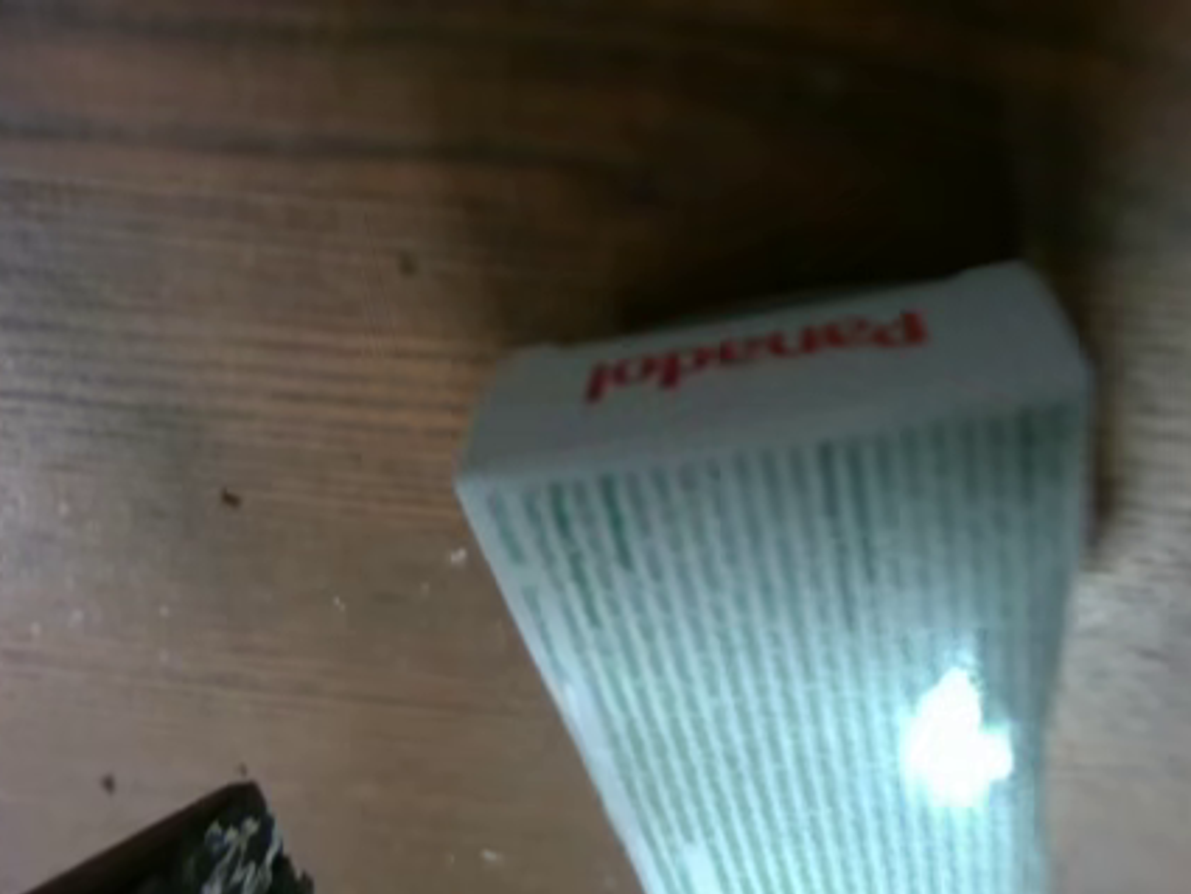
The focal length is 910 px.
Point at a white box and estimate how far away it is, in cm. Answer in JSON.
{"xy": [772, 489], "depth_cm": 7.2}
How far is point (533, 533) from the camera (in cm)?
7.5
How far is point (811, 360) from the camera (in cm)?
7.5
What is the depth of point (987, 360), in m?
0.071
